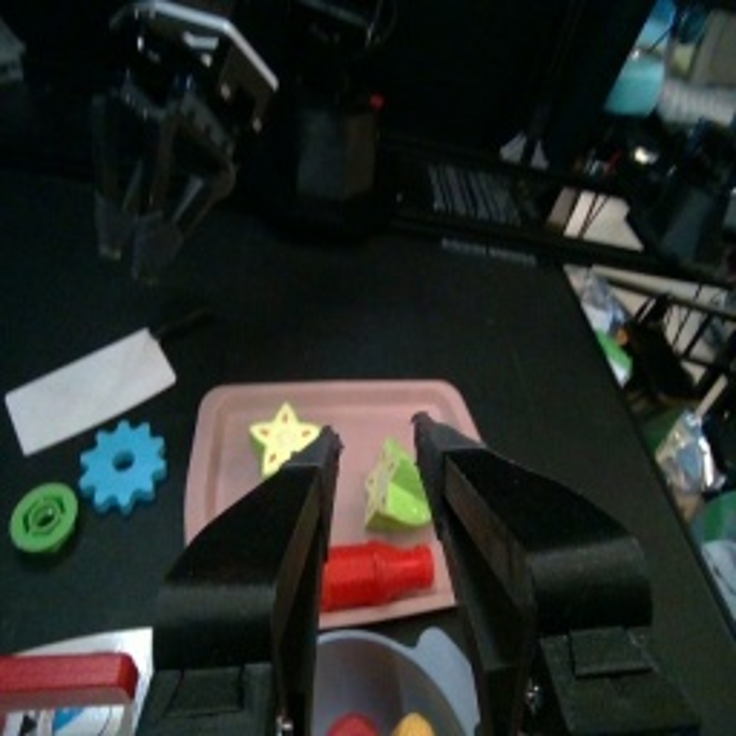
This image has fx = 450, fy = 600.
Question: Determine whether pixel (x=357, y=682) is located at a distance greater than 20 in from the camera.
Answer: No

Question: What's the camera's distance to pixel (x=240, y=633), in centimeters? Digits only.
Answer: 6.9

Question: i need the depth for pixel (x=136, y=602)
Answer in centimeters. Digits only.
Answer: 28.0

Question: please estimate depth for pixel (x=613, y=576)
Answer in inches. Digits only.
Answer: 2.8

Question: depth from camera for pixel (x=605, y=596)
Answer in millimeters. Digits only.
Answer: 71

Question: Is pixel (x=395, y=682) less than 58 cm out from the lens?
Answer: Yes

